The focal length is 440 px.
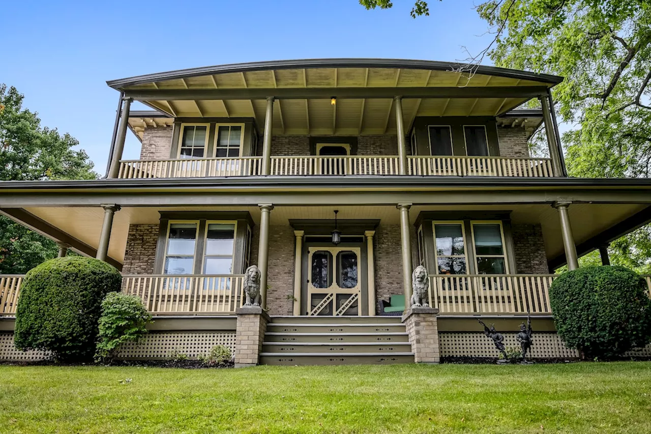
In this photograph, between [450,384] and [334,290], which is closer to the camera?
[450,384]

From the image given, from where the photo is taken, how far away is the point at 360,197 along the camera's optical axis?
34.8ft

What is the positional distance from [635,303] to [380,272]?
604 centimetres

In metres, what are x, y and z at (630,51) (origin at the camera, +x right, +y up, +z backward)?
(10.61, 5.76, -15.42)

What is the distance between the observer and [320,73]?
11.5 metres

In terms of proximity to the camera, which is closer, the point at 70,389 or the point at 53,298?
the point at 70,389

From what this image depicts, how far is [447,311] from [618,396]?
5242 mm

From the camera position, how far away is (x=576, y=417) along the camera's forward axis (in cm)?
414

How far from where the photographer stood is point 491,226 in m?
11.9

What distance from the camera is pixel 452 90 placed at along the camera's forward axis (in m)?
11.7

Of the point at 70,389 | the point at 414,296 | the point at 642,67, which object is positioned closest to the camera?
the point at 70,389

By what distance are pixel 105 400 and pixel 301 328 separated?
195 inches

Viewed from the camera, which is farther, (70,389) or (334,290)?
(334,290)

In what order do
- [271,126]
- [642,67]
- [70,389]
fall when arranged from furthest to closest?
[642,67]
[271,126]
[70,389]

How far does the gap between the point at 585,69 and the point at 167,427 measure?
17934mm

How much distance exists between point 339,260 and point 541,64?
704 cm

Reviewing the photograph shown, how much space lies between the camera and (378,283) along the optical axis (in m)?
12.4

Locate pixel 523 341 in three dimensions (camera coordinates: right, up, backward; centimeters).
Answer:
(366, -230, -822)

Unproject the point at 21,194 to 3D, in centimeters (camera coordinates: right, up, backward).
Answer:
(-731, 54, -1067)

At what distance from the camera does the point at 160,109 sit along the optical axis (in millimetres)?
12828

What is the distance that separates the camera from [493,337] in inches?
332

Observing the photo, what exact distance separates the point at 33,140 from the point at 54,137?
6.08 ft

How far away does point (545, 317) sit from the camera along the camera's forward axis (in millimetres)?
9430
